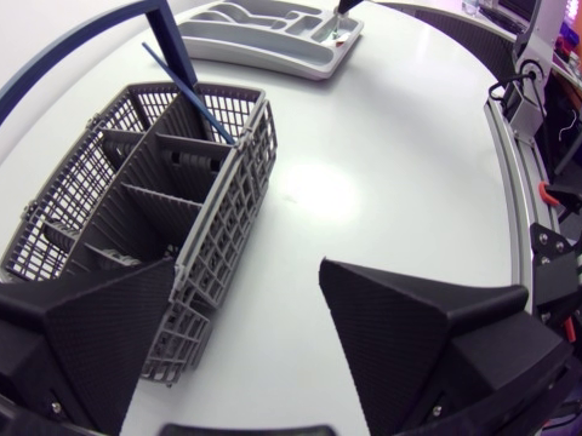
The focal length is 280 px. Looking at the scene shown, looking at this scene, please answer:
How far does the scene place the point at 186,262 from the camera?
135 millimetres

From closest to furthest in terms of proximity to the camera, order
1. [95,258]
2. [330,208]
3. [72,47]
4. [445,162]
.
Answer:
[72,47]
[95,258]
[330,208]
[445,162]

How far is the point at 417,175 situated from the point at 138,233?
1.007 ft

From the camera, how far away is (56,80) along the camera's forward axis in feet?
1.322

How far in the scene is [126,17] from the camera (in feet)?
0.359

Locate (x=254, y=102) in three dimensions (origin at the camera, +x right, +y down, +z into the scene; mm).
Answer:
(-29, -96, 212)

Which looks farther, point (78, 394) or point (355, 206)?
point (355, 206)

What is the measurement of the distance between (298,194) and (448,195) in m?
0.185

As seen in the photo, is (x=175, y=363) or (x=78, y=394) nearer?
(x=78, y=394)

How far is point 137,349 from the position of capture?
7.1cm

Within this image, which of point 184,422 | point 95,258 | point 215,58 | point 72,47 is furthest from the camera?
point 215,58

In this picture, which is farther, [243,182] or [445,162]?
[445,162]

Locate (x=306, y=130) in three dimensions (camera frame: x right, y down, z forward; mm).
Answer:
(22, -113, 342)

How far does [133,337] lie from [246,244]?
0.194 m

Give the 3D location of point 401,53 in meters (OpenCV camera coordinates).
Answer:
(0.249, -0.333, 0.471)

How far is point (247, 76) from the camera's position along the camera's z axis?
0.408 m

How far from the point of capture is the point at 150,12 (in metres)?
0.136

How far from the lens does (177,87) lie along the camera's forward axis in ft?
0.708

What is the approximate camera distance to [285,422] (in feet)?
0.604

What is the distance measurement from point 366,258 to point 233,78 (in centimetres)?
35.1

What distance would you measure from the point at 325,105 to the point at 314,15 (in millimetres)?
288

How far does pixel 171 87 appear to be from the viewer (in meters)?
0.217

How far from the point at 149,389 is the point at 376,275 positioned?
0.227m
